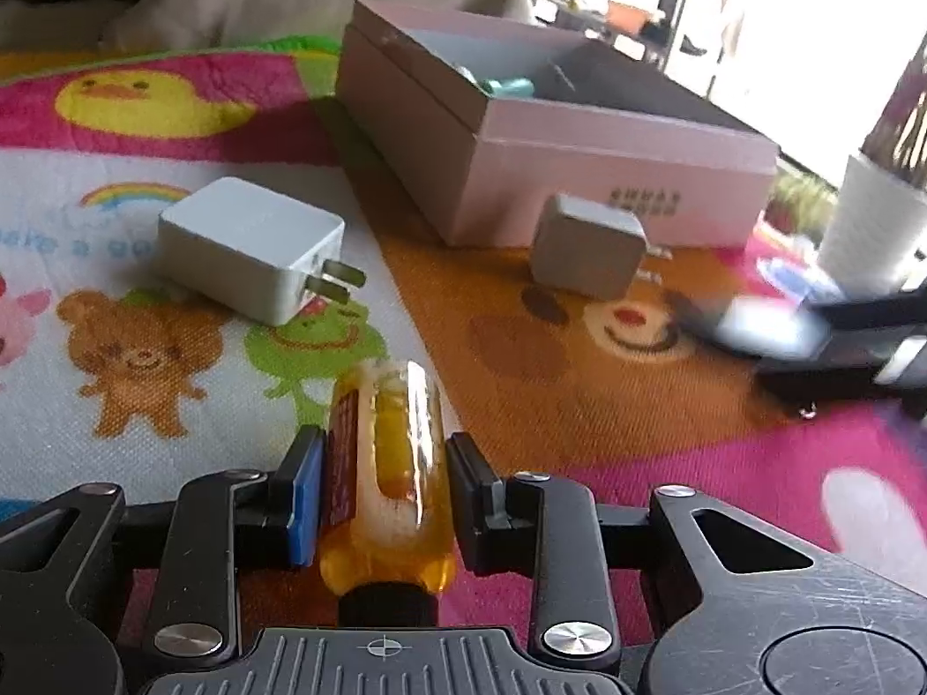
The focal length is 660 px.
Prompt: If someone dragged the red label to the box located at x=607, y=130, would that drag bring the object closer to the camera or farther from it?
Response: Farther

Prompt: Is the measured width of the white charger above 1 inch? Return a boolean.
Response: True

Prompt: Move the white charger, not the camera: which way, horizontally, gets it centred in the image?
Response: Right

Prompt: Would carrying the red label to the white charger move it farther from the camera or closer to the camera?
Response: Farther

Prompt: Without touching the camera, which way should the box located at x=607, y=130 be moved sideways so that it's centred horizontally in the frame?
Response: Left

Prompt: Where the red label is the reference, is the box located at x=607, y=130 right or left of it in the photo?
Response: Right

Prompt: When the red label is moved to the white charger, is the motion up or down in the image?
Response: Up

